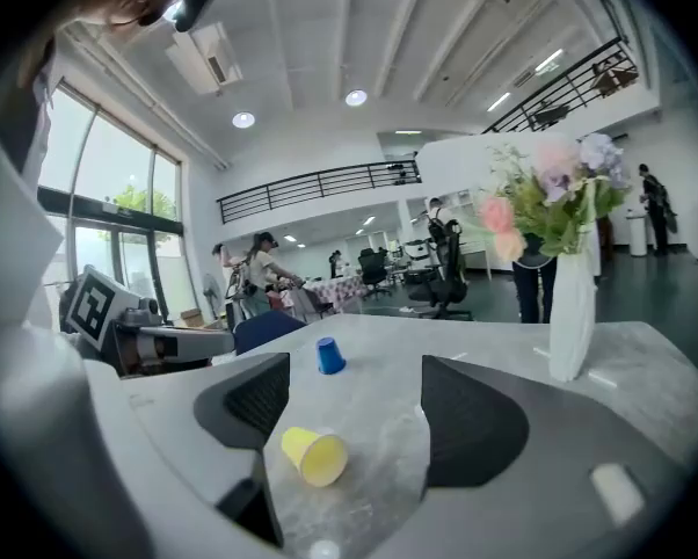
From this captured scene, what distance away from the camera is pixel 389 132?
4736mm

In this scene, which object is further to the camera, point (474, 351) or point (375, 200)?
point (375, 200)

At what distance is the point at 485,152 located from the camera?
229.8 centimetres

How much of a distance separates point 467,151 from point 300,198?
4.238m

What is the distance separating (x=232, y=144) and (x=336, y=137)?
3.299m

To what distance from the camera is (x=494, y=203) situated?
0.510 ft

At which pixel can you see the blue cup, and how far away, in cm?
(328, 354), 41.7 cm

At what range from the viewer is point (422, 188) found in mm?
4683

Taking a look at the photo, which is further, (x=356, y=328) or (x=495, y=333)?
(x=356, y=328)

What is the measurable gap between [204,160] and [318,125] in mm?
3538

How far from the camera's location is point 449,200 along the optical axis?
326.8 cm

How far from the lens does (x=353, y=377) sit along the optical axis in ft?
1.247

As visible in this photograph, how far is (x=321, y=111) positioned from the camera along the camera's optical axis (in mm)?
4170

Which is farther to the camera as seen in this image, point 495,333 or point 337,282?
point 337,282

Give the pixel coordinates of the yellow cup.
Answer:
(313, 455)

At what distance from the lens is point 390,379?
0.342m

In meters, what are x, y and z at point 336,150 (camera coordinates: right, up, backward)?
(-0.379, 3.833, -4.449)

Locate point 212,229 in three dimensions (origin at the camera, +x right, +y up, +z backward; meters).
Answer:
(-3.584, 1.280, -3.832)

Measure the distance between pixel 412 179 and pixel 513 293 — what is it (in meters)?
4.691
